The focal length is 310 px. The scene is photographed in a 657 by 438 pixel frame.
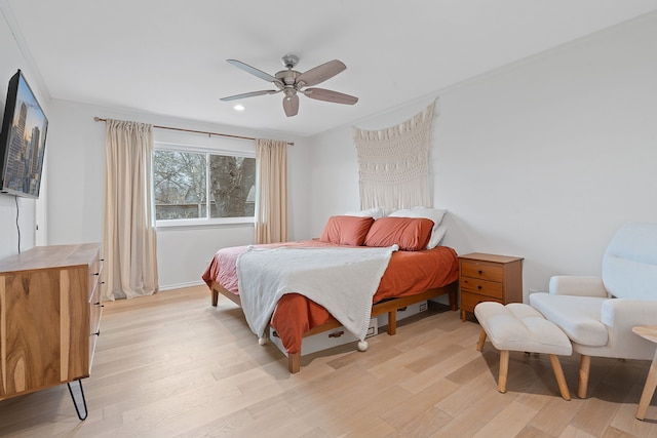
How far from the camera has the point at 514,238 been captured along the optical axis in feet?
9.71

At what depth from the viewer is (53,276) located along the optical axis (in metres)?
1.55

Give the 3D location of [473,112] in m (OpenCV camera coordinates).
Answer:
(1.52, -1.12, 3.24)

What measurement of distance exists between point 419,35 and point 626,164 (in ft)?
6.00

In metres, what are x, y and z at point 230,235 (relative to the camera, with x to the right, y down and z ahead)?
(-1.55, 0.26, 4.88)

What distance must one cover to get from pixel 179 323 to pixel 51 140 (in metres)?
2.69

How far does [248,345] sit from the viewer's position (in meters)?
2.54

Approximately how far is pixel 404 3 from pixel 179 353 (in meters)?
2.98

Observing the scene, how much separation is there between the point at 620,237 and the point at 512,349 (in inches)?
48.5

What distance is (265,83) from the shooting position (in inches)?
126

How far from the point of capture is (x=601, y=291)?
2.22 metres

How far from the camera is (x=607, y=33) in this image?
2.37 m

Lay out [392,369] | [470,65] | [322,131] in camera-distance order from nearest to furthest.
[392,369], [470,65], [322,131]

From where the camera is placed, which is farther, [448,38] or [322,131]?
[322,131]

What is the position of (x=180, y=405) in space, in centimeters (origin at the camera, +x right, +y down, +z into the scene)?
(-85, 107, 177)

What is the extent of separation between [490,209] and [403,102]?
168 centimetres

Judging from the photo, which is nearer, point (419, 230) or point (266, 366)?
point (266, 366)

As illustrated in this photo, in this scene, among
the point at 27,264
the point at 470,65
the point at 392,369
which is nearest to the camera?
the point at 27,264

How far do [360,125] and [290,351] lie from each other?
11.3ft

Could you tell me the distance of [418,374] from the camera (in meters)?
2.05

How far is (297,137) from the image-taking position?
5531mm

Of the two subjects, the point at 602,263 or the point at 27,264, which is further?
the point at 602,263

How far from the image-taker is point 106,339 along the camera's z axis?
2699 mm
